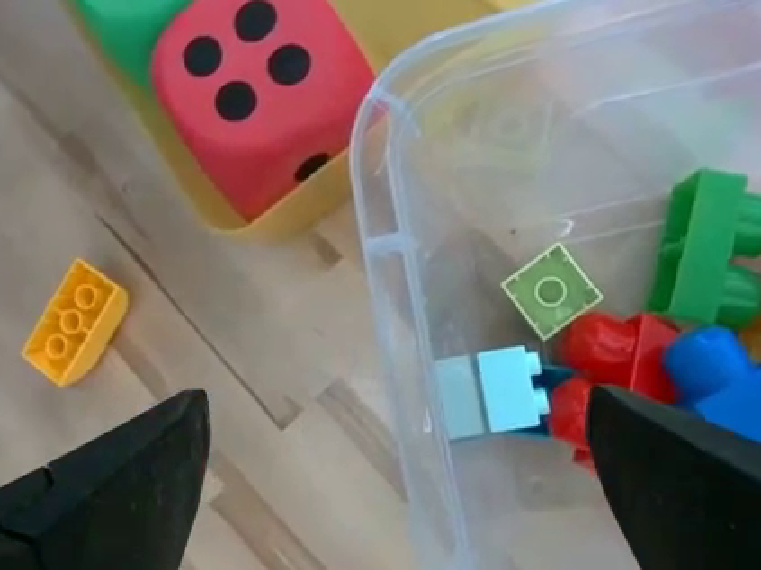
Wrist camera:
If the gripper sweeps from the far left of the camera view to the far right, does it pass the yellow block at pixel column 78, row 324 before or after passing its current position?
Before.
Suppose wrapping paper unrolled sideways across the frame reached the lime green block at pixel column 553, row 293 first and the yellow block at pixel column 78, row 324 second. Which edge, right or left, did it start at?
Right.
